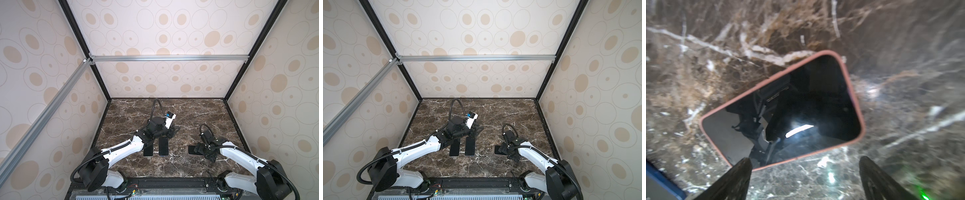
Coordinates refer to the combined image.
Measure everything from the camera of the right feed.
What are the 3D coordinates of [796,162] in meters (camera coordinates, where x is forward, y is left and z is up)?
(0.126, 0.010, -0.067)

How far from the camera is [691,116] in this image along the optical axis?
4.89 inches

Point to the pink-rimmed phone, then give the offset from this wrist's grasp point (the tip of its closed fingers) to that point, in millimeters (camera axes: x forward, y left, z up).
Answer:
(784, 110), offset (7, 18, 40)

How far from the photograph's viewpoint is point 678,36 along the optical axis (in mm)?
96

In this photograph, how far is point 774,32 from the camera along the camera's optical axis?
0.278 ft

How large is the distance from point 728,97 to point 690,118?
60mm

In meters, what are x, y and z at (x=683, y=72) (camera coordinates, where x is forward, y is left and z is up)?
(0.107, 0.117, 0.024)

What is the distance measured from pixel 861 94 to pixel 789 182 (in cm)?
12.8

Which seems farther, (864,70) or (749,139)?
(749,139)

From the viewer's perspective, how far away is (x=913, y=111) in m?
0.090

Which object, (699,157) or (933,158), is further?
(699,157)

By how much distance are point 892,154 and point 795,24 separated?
0.136 metres

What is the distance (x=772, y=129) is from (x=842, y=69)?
0.081 metres

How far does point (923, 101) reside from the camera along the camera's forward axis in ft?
0.284

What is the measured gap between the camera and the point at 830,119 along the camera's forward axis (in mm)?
99

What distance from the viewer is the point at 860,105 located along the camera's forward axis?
0.094 meters

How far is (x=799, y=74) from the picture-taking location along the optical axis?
0.089 m

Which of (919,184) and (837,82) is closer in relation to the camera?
(837,82)
